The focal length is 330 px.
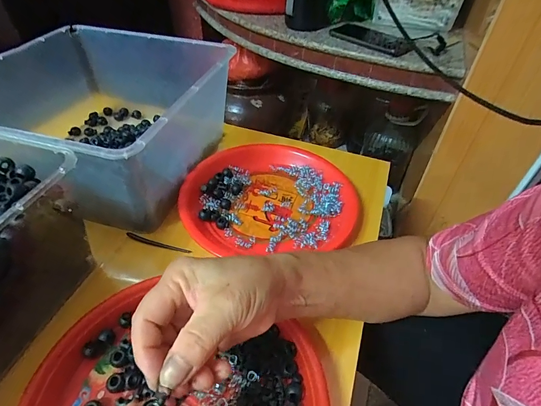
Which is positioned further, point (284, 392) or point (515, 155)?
point (515, 155)

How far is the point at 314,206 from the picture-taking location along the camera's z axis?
1.497 feet

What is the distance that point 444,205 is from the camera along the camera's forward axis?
80.8 centimetres

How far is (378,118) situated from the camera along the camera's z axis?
1.331 m

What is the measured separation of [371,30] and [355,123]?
0.656 meters

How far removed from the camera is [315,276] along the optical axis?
0.274 m

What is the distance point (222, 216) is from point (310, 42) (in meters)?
0.470

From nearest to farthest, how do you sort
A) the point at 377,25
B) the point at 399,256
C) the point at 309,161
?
the point at 399,256
the point at 309,161
the point at 377,25

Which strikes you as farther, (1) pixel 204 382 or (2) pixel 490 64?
(2) pixel 490 64

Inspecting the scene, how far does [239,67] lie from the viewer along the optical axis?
3.370ft

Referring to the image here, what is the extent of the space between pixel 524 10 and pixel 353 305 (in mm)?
535

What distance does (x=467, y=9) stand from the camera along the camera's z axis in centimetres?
79.4

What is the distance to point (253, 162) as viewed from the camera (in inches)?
20.27

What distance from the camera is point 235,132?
23.17 inches

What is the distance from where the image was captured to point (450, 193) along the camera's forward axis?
78.4 centimetres

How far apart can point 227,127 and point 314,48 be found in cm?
28.0

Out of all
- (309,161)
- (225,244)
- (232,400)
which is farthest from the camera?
(309,161)

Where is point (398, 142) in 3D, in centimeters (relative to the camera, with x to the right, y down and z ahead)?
(40.5, -19.2, 105.1)

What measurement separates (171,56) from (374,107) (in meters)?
0.904

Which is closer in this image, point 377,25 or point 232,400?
point 232,400

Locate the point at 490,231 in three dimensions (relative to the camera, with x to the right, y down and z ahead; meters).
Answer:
(0.179, 0.023, 0.270)

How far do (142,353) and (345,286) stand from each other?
0.170 m

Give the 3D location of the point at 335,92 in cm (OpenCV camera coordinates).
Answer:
(23.8, -40.6, 122.5)
